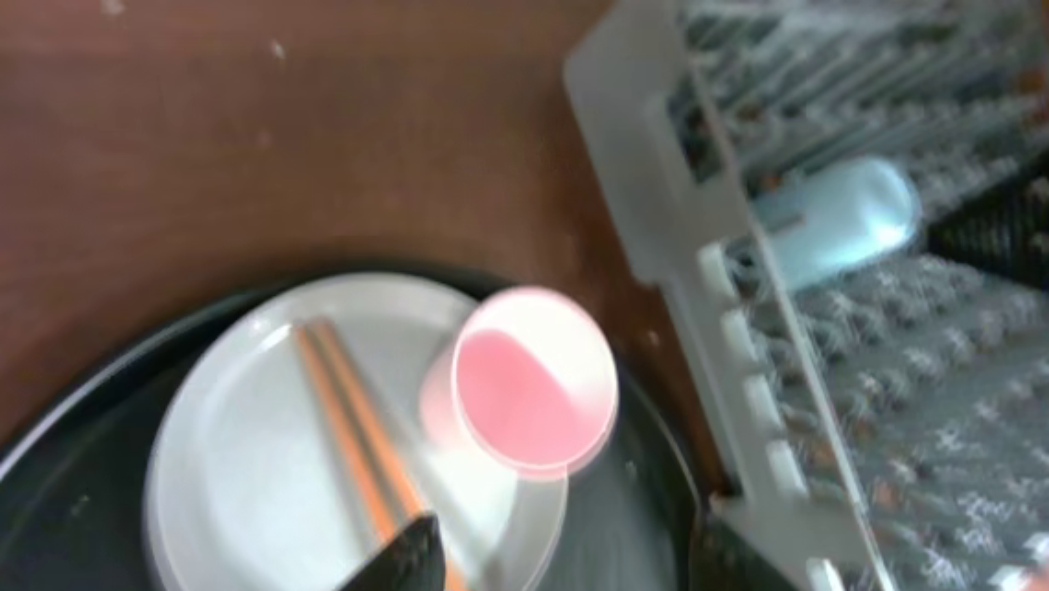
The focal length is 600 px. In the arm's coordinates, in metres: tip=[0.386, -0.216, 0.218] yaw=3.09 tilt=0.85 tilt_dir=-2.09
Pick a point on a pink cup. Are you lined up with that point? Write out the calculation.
Pink cup: pixel (519, 396)
Where the gripper would land if lowered vertically: (356, 513)
Error right in the image: about 0.063 m
Error up in the image: about 0.055 m
Image right, in the arm's axes = (cos(yaw), sin(yaw)) = (cos(3.09), sin(3.09)) = (-0.999, 0.052)
Image up, in the arm's axes = (-sin(yaw), cos(yaw)) = (-0.052, -0.999)
Move = error right * image right + error up * image up = 0.063 * (-0.999, 0.052) + 0.055 * (-0.052, -0.999) = (-0.066, -0.052) m
New position = tip + move = (0.386, -0.216) + (-0.066, -0.052) = (0.320, -0.268) m
Distance to move = sqrt((-0.066)^2 + (-0.052)^2) = 0.084 m
Lined up (within 0.02 m)? 0.084 >= 0.02, so no
